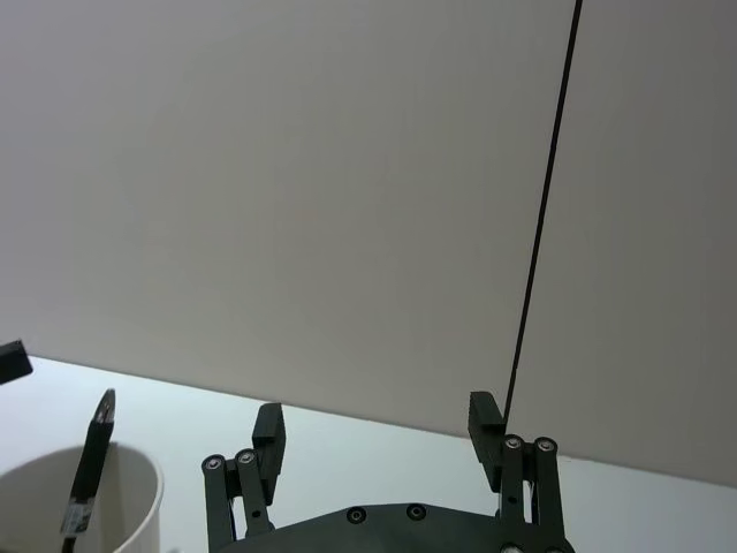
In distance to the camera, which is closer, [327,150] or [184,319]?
[327,150]

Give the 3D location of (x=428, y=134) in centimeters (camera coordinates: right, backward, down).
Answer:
(4.8, -34.4, -10.8)

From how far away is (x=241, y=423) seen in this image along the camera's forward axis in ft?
1.445

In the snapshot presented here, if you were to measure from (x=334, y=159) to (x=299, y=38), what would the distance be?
0.093 metres

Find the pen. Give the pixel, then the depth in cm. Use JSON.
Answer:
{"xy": [90, 461], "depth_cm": 23.6}

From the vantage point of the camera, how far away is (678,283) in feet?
1.102

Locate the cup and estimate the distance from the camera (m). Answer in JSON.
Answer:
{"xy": [129, 504], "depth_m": 0.241}

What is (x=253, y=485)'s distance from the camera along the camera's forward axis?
12.7 centimetres

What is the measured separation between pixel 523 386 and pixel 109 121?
0.442m

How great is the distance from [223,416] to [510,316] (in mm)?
292

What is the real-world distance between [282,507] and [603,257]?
1.031 ft

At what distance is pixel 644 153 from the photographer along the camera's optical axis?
0.312m

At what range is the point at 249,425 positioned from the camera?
0.439m

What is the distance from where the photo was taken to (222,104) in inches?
14.86

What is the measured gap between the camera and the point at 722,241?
31.8cm

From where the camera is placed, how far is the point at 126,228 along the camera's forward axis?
1.469 feet

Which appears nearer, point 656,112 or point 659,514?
point 656,112

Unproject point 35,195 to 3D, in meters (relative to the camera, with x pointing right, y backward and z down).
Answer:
(-0.337, -0.459, -0.083)

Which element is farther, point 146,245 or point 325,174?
point 146,245
